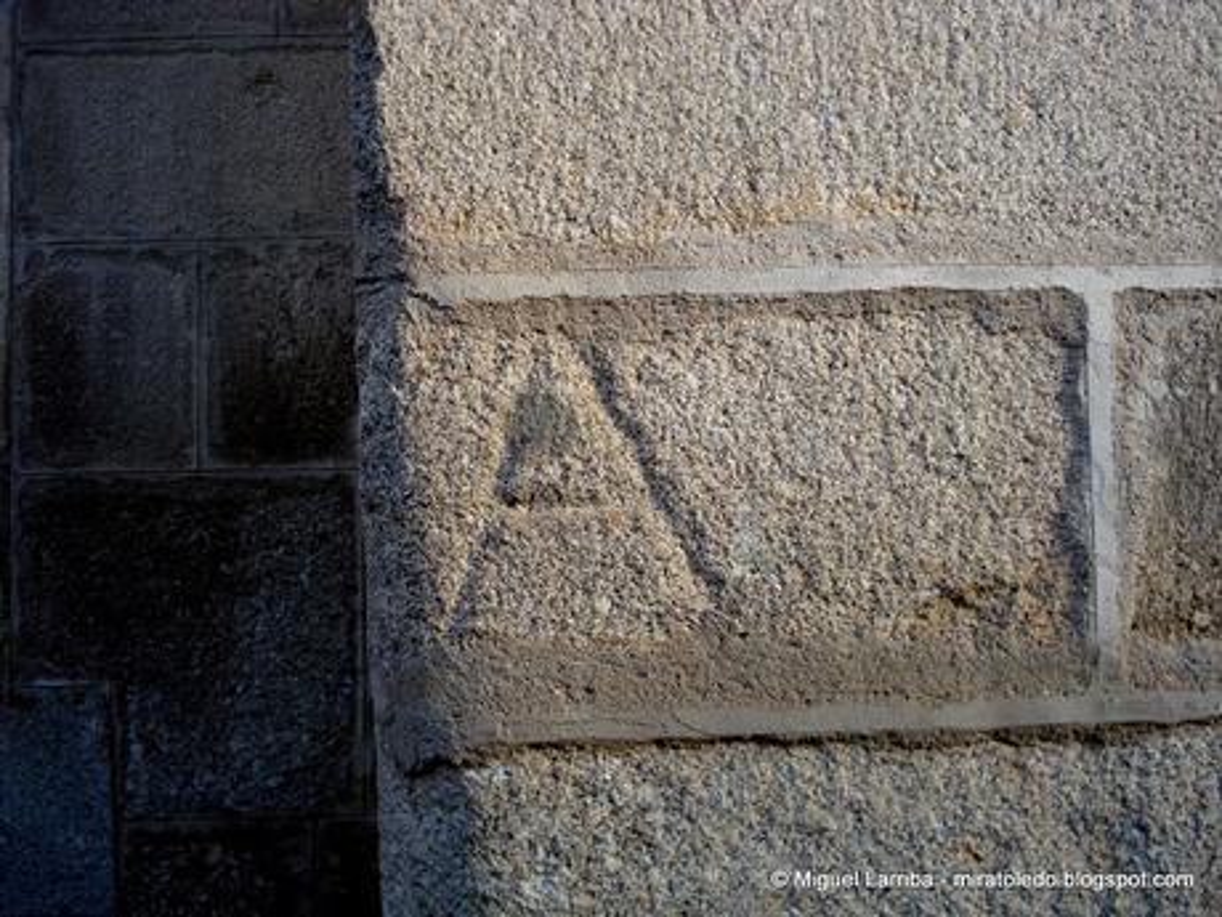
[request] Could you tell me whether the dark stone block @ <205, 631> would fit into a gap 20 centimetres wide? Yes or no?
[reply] No
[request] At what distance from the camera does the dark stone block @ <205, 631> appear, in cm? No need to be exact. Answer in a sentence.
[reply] The dark stone block @ <205, 631> is at a depth of 226 centimetres.
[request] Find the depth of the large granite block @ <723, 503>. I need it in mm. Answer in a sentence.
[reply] The large granite block @ <723, 503> appears at a camera distance of 1760 millimetres.
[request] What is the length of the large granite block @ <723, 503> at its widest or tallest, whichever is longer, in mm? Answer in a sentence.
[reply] The span of the large granite block @ <723, 503> along its longest direction is 638 millimetres.
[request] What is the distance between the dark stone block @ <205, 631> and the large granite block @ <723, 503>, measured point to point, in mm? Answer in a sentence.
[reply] The real-world distance between the dark stone block @ <205, 631> and the large granite block @ <723, 503> is approximately 768 millimetres.
